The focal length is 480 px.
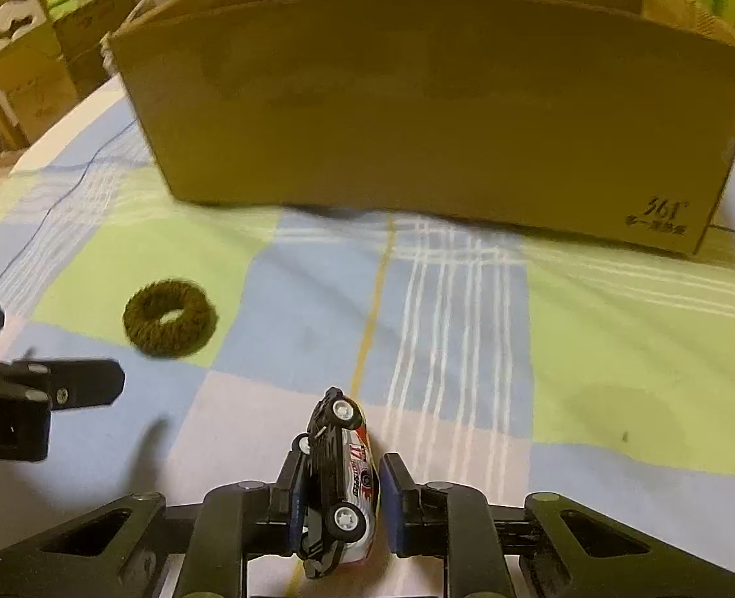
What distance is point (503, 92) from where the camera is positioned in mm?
198

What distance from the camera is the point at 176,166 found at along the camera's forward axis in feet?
0.917

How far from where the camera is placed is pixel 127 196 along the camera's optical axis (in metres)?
0.324

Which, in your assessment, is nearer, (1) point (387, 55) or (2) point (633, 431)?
(2) point (633, 431)

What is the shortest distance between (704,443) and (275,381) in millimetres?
190

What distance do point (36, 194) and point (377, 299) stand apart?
0.344m

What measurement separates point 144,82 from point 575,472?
28.4cm

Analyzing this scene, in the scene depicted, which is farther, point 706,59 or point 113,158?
point 113,158

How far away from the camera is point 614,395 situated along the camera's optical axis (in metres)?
0.184

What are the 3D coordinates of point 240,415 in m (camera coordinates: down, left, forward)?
(0.048, 0.053, 0.193)

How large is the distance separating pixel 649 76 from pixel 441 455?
0.603 ft

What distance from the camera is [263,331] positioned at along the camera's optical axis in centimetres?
22.3

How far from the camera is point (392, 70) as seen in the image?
8.01 inches

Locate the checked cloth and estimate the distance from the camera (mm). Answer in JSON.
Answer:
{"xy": [635, 368], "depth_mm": 191}

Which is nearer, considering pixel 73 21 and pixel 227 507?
pixel 227 507

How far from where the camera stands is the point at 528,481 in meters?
0.163

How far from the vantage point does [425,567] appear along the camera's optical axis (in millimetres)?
144

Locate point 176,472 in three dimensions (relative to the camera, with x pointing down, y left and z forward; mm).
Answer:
(69, 77, 176)
